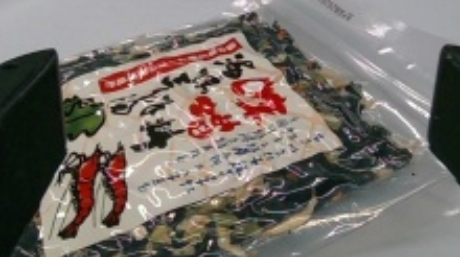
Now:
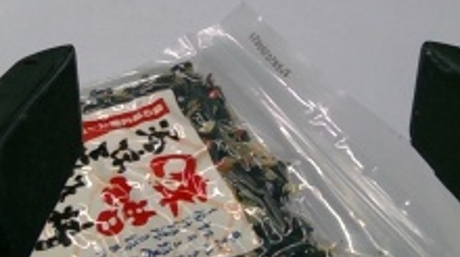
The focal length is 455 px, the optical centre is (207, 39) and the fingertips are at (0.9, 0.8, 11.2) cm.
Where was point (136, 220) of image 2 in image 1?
[224, 127]
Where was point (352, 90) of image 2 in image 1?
[415, 29]
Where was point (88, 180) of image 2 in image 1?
[175, 99]
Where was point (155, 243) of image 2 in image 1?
[244, 144]
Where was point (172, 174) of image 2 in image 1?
[252, 93]
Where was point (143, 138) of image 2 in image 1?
[221, 67]
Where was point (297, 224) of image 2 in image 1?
[376, 129]
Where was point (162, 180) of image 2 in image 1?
[243, 98]
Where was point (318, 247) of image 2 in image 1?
[398, 145]
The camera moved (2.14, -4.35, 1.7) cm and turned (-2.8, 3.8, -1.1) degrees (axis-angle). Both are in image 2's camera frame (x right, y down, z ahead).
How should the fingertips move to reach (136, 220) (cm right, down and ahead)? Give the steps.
In image 1: (224, 127)
Lens distortion: small
With the camera's turn undone = (224, 127) rotated by (2.8, -3.8, 1.1) degrees = (192, 104)
Disparity in y = 104 - 220 = -116 px
Pixels from centre = 104 - 39 = 65 px
Depth = (focal length · move down - pixels from centre · move ahead) / disparity = (455 · (-4.35) - 65 · 1.7) / (-116) = (-1979.25 - 110.5) / (-116) = -2089.75 / (-116) = 18.0 cm
Right of the camera = (x - centre x) · depth / focal length = (136 - 207) · 18.0 / 455 = -2.8 cm
Down from the camera = (y - centre y) · depth / focal length = (220 - 39) · 18.0 / 455 = 7.2 cm
Offset = (right, down, depth) - fingertips = (-2.8, 7.2, 18.0) - (0.9, 0.8, 11.2) = (-3.7, 6.4, 6.8) cm
Would closing now pinch that exact spot? no
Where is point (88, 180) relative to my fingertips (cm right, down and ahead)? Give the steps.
In image 1: (175, 99)
Lens distortion: small
With the camera's turn undone = (175, 99) rotated by (2.8, -3.8, 1.1) degrees = (144, 76)
Disparity in y = 76 - 180 = -104 px
Pixels from centre = 76 - 39 = 37 px
Depth = (focal length · move down - pixels from centre · move ahead) / disparity = (455 · (-4.35) - 37 · 1.7) / (-104) = (-1979.25 - 62.9) / (-104) = -2042.15 / (-104) = 19.6 cm
Right of the camera = (x - centre x) · depth / focal length = (88 - 207) · 19.6 / 455 = -5.1 cm
Down from the camera = (y - centre y) · depth / focal length = (180 - 39) · 19.6 / 455 = 6.1 cm
Offset = (right, down, depth) - fingertips = (-5.1, 6.1, 19.6) - (0.9, 0.8, 11.2) = (-6.0, 5.3, 8.4) cm
Would closing now pinch that exact spot? no
